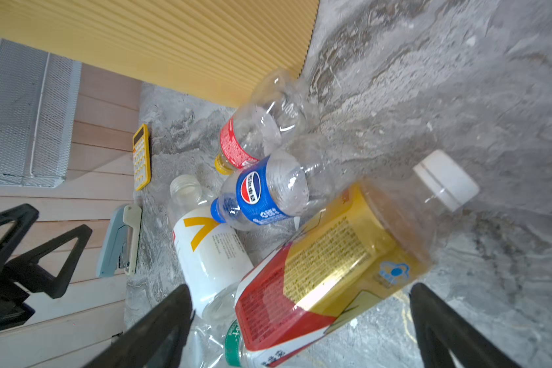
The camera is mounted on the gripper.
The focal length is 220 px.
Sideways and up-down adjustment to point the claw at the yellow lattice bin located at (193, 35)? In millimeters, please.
75 mm to the left; 98 mm up
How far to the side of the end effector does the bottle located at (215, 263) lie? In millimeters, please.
81 mm to the left
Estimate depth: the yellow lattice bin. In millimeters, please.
163 mm
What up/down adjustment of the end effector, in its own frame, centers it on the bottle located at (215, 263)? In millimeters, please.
87 mm down
